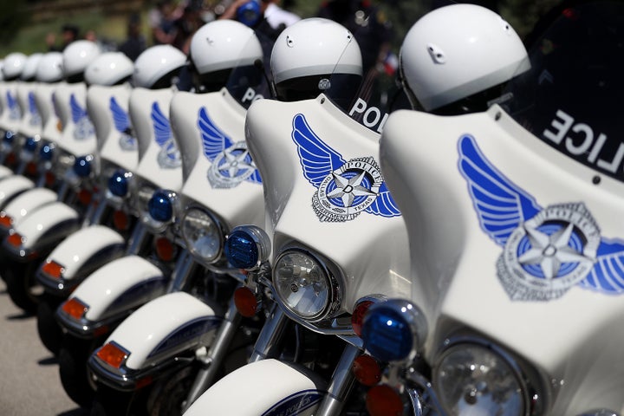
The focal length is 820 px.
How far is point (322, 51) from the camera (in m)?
3.094
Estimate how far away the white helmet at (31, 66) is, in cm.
768.8
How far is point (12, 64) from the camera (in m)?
8.156
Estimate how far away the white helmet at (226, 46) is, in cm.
394.7
